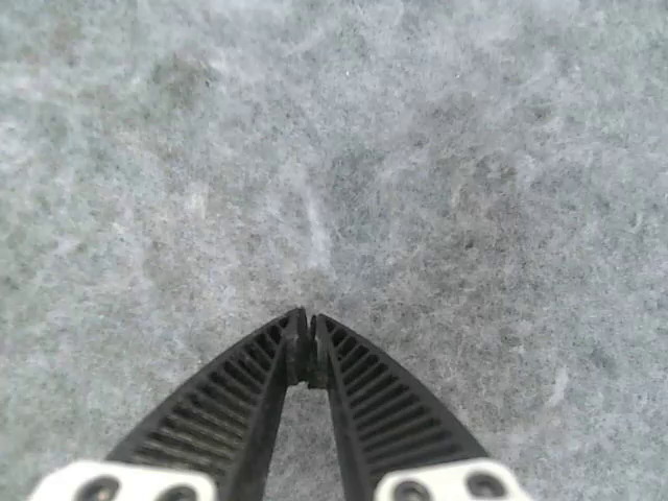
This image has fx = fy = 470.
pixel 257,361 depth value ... 4.4 inches
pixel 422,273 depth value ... 5.9 inches
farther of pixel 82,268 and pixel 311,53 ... pixel 311,53
